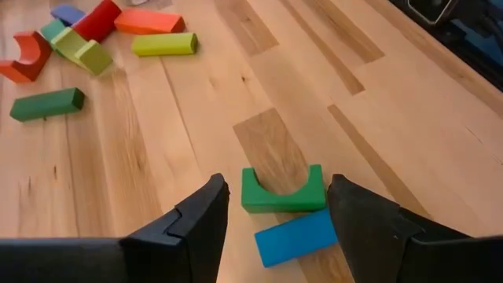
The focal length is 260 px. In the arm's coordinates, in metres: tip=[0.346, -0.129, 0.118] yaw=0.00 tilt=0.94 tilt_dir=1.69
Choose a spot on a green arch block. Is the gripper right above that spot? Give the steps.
Green arch block: pixel (261, 201)
Where the gripper would land: (289, 237)
Error right in the picture ≈ -0.017 m
Error up in the picture ≈ 0.022 m
Picture right, in the arm's axes = (cos(yaw), sin(yaw)) = (cos(0.00), sin(0.00)) = (1.000, 0.000)
Picture up, in the arm's axes = (-sin(yaw), cos(yaw)) = (0.000, 1.000)
Move = error right · picture right + error up · picture up = -0.017 · (1.000, 0.000) + 0.022 · (0.000, 1.000) = (-0.017, 0.022) m
Target = tip + move = (0.346, -0.129) + (-0.017, 0.022) = (0.329, -0.107) m
Length of the move = √((-0.017)² + 0.022²) = 0.028 m
Lined up (within 0.02 m)? 0.028 ≥ 0.02, so no
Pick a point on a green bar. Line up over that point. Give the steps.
Green bar: pixel (58, 102)
Where the gripper would land: (289, 237)
Error right in the picture ≈ -0.240 m
Error up in the picture ≈ 0.148 m
Picture right, in the arm's axes = (cos(yaw), sin(yaw)) = (cos(0.00), sin(0.00)) = (1.000, 0.000)
Picture up, in the arm's axes = (-sin(yaw), cos(yaw)) = (0.000, 1.000)
Move = error right · picture right + error up · picture up = -0.240 · (1.000, 0.000) + 0.148 · (0.000, 1.000) = (-0.240, 0.148) m
Target = tip + move = (0.346, -0.129) + (-0.240, 0.148) = (0.106, 0.019) m
Length of the move = √((-0.240)² + 0.148²) = 0.282 m
Lined up before moving (within 0.02 m)? 0.282 ≥ 0.02, so no
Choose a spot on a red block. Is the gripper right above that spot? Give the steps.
Red block: pixel (21, 70)
Where the gripper would land: (289, 237)
Error right in the picture ≈ -0.305 m
Error up in the picture ≈ 0.200 m
Picture right, in the arm's axes = (cos(yaw), sin(yaw)) = (cos(0.00), sin(0.00)) = (1.000, 0.000)
Picture up, in the arm's axes = (-sin(yaw), cos(yaw)) = (0.000, 1.000)
Move = error right · picture right + error up · picture up = -0.305 · (1.000, 0.000) + 0.200 · (0.000, 1.000) = (-0.305, 0.200) m
Target = tip + move = (0.346, -0.129) + (-0.305, 0.200) = (0.041, 0.071) m
Length of the move = √((-0.305)² + 0.200²) = 0.365 m
Lined up (within 0.02 m)? 0.365 ≥ 0.02, so no
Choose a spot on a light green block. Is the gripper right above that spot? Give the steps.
Light green block: pixel (168, 43)
Where the gripper would land: (289, 237)
Error right in the picture ≈ -0.121 m
Error up in the picture ≈ 0.218 m
Picture right, in the arm's axes = (cos(yaw), sin(yaw)) = (cos(0.00), sin(0.00)) = (1.000, 0.000)
Picture up, in the arm's axes = (-sin(yaw), cos(yaw)) = (0.000, 1.000)
Move = error right · picture right + error up · picture up = -0.121 · (1.000, 0.000) + 0.218 · (0.000, 1.000) = (-0.121, 0.218) m
Target = tip + move = (0.346, -0.129) + (-0.121, 0.218) = (0.225, 0.089) m
Length of the move = √((-0.121)² + 0.218²) = 0.249 m
Lined up (within 0.02 m)? 0.249 ≥ 0.02, so no
